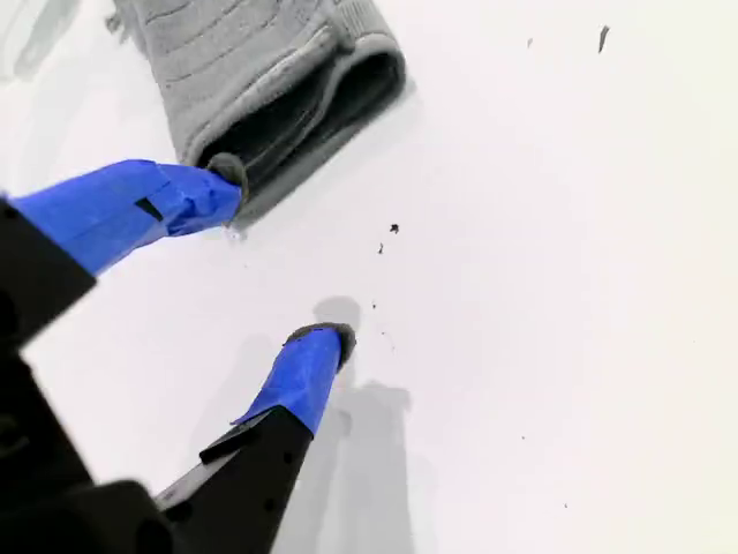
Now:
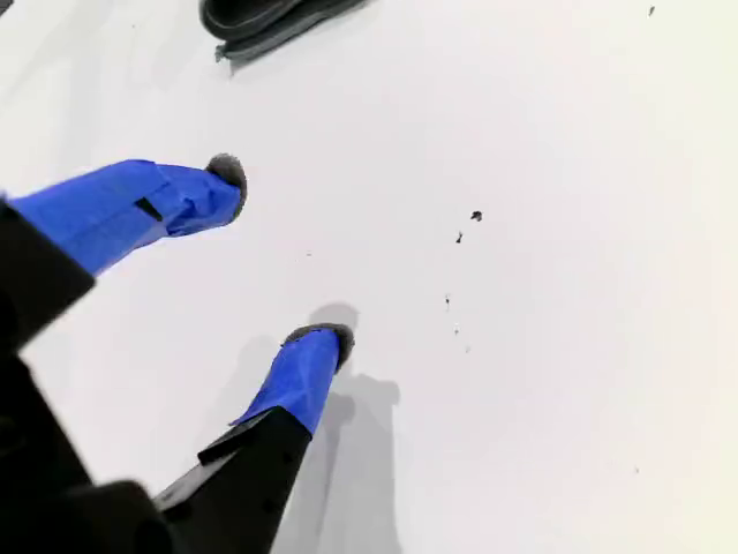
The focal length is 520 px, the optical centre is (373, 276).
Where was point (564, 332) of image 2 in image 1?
[475, 351]
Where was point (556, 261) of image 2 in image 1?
[468, 291]
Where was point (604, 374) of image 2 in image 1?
[506, 384]
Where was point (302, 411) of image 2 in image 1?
on the gripper
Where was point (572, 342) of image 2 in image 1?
[482, 358]
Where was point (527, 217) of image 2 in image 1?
[444, 254]
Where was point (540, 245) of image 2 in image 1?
[455, 278]
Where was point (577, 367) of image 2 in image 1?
[486, 379]
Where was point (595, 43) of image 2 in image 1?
[495, 104]
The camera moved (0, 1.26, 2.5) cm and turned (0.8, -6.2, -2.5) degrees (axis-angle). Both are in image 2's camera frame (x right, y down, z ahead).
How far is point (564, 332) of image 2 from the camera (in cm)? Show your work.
Same point in image 1: (475, 351)
Lens distortion: small
With the camera's turn undone = (475, 351) rotated by (-0.8, 6.2, 2.5) degrees = (532, 366)
Parallax in y = 366 − 332 = 34 px
Pixels from centre = 366 − 276 = 90 px
Depth = (focal length × move down − pixels from centre × move ahead) / parallax = (520 × 1.26 − 90 × 2.5) / 34 = (655.2 − 225) / 34 = 430.2 / 34 = 12.7 cm
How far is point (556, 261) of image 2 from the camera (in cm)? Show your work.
Same point in image 1: (468, 291)
Lens distortion: small
With the camera's turn undone = (468, 291) rotated by (-0.8, 6.2, 2.5) degrees = (527, 304)
Parallax in y = 304 − 261 = 43 px
Pixels from centre = 304 − 276 = 28 px
Depth = (focal length × move down − pixels from centre × move ahead) / parallax = (520 × 1.26 − 28 × 2.5) / 43 = (655.2 − 70) / 43 = 585.2 / 43 = 13.6 cm
